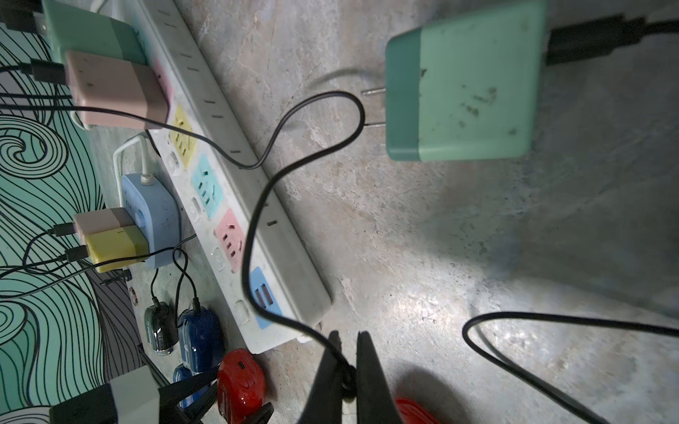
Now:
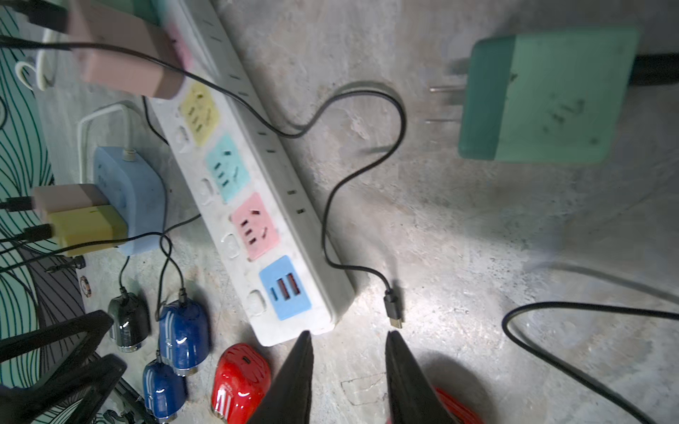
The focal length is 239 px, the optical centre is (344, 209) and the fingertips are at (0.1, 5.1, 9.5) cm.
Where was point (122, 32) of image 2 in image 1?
[111, 77]
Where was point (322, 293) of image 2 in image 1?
[290, 302]
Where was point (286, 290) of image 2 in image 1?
[262, 300]
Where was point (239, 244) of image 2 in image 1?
[223, 257]
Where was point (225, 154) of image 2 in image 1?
[204, 174]
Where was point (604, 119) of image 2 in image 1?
[518, 106]
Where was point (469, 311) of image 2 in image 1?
[436, 320]
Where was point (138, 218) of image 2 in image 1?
[155, 236]
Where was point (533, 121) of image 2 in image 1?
[449, 116]
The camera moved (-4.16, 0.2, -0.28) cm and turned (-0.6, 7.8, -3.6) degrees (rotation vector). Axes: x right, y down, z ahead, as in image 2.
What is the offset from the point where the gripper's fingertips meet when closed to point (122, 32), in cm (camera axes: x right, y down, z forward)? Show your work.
Same point in image 1: (111, 77)
Lens distortion: small
Without the rotation = (111, 77) rotated by (0.6, -7.8, 3.6) degrees = (46, 34)
Disparity in x = 46 - 122 = -76 px
Pixels from centre = 46 - 344 = -298 px
Depth = (focal length * move right - pixels from centre * move ahead) / disparity = (239 * (-4.16) - (-298) * (-0.28)) / (-76) = (-994.24 - 83.44) / (-76) = -1077.68 / (-76) = 14.2 cm
Right of the camera ≈ -13.3 cm
Down from the camera ≈ -9.8 cm
Offset = (right, down, depth) - fingertips = (-13.3, -9.8, 14.2) - (0.1, 5.1, 9.5) = (-13.4, -14.9, 4.7) cm
Between the fingers? no
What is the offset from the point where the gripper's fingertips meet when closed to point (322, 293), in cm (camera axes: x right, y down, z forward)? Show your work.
Same point in image 1: (290, 302)
Lens distortion: small
Without the rotation = (290, 302) rotated by (0.6, -7.8, 3.6) degrees = (249, 298)
Disparity in x = 249 - 322 = -73 px
Pixels from centre = 249 - 344 = -95 px
Depth = (focal length * move right - pixels from centre * move ahead) / disparity = (239 * (-4.16) - (-95) * (-0.28)) / (-73) = (-994.24 - 26.6) / (-73) = -1020.84 / (-73) = 14.0 cm
Right of the camera ≈ -1.3 cm
Down from the camera ≈ 4.6 cm
Offset = (right, down, depth) - fingertips = (-1.3, 4.6, 14.0) - (0.1, 5.1, 9.5) = (-1.4, -0.5, 4.5) cm
Between the fingers? no
